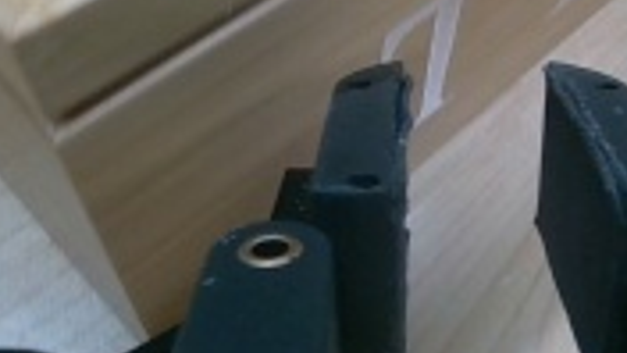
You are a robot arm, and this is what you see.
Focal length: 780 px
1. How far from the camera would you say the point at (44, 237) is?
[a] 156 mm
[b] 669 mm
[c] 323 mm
[a]
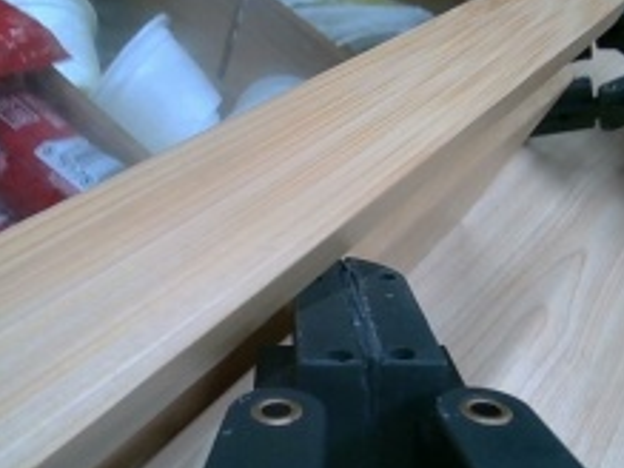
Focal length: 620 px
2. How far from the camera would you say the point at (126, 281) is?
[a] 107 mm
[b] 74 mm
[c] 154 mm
[b]
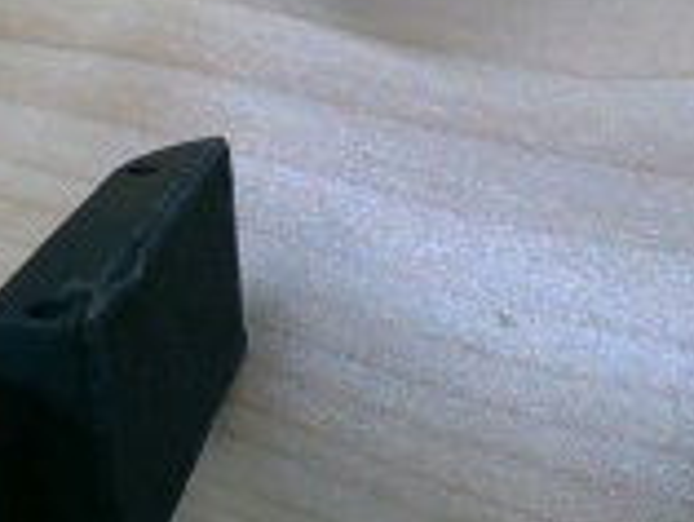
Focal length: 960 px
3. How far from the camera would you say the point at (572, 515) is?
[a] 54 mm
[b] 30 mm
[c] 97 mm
[c]
